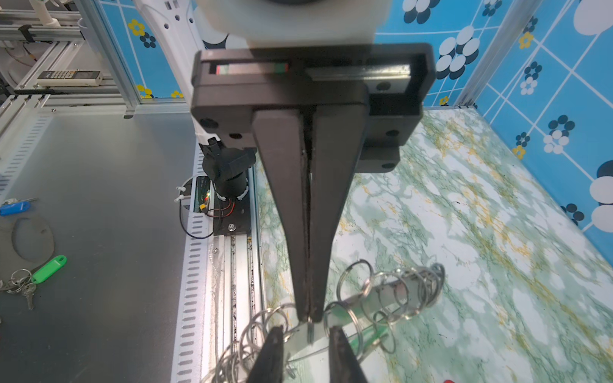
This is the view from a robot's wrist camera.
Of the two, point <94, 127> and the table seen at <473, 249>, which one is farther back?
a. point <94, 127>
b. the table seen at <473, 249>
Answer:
a. point <94, 127>
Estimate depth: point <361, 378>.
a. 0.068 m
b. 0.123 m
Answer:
a. 0.068 m
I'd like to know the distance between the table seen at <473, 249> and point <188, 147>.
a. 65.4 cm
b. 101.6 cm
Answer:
a. 65.4 cm
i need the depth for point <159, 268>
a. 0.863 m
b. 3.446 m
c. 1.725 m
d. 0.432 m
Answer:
d. 0.432 m
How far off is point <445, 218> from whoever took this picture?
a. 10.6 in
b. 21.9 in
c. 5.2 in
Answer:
b. 21.9 in
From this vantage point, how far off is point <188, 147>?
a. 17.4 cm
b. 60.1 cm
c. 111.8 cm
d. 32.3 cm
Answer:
b. 60.1 cm
